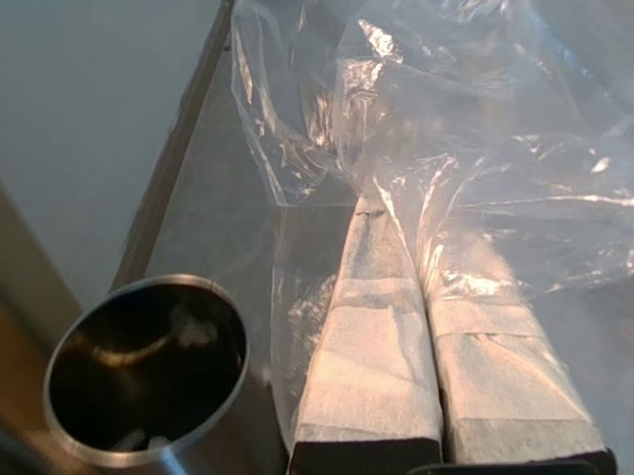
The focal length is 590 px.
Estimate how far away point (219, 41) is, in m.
1.494
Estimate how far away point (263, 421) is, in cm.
62.1
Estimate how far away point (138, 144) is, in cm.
101.7
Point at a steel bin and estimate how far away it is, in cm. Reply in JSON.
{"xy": [160, 387], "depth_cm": 70.0}
